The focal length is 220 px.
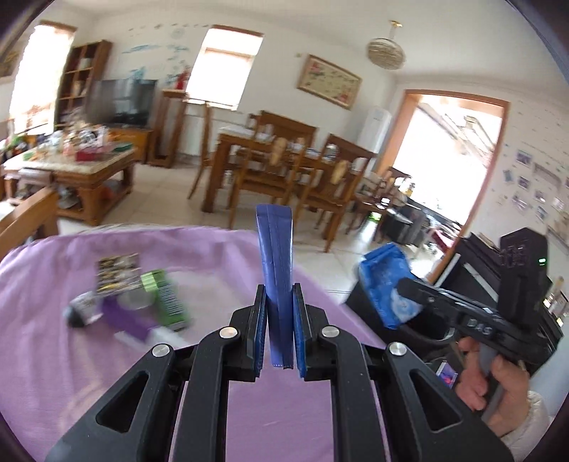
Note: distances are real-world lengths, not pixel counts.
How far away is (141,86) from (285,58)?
2213 millimetres

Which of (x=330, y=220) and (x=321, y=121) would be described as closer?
(x=330, y=220)

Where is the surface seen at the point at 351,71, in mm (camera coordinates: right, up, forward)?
(1203, 2772, 2731)

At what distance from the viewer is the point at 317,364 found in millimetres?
68

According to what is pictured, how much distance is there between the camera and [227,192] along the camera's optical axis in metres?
2.50

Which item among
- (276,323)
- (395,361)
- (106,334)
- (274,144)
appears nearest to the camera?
(395,361)

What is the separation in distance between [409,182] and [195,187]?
306.6 centimetres

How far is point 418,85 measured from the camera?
2.41 m

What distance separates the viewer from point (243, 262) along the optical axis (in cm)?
32.4

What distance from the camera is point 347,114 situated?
316.0cm

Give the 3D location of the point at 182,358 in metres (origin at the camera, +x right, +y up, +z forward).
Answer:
(-0.039, -0.048, 0.073)

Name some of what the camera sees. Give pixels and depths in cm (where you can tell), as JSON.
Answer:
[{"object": "dark-capped roll-on", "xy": [80, 309]}, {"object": "purple spray bottle", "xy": [131, 322], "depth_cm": 18.1}, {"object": "green box", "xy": [167, 302], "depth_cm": 21.7}, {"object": "long dark-blue wrapper", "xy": [274, 263], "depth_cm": 12.0}, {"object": "battery card", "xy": [117, 270], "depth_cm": 22.9}, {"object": "purple cloth", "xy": [89, 373]}]

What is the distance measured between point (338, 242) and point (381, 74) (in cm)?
315.3

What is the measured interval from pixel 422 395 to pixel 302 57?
3837 mm

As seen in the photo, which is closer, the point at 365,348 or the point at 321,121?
the point at 365,348

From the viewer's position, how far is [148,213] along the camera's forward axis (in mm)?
1629

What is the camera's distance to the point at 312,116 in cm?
314.0

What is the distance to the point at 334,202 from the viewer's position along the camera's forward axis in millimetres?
1932
